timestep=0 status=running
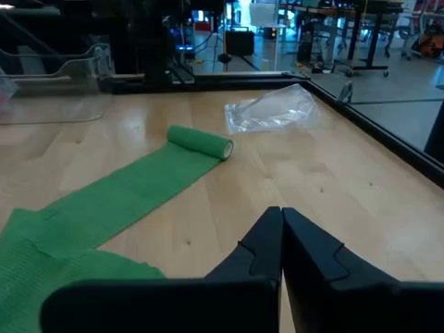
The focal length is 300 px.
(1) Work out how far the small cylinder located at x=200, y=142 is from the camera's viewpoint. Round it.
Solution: 43 centimetres
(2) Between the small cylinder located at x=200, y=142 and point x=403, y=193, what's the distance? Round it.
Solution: 27 centimetres
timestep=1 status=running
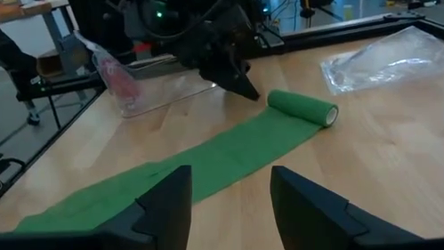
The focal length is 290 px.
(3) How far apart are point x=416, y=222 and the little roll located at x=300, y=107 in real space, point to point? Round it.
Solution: 19 centimetres
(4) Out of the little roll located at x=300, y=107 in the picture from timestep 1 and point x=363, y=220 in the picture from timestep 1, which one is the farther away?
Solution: the little roll located at x=300, y=107 in the picture from timestep 1
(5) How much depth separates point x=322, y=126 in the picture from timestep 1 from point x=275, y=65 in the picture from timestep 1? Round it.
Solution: 23 centimetres
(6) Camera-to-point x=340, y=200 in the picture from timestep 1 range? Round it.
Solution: 8 centimetres
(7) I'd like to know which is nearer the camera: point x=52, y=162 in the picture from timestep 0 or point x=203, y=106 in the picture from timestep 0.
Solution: point x=52, y=162 in the picture from timestep 0
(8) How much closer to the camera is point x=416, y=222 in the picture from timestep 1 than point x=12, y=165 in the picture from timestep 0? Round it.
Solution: 18 centimetres
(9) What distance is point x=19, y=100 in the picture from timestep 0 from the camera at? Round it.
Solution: 64 centimetres
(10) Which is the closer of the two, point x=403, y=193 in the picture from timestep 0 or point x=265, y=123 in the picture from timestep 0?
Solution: point x=403, y=193 in the picture from timestep 0
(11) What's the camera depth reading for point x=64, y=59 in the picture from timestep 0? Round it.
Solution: 65 centimetres
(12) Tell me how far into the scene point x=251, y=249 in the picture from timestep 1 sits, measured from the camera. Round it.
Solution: 24 centimetres
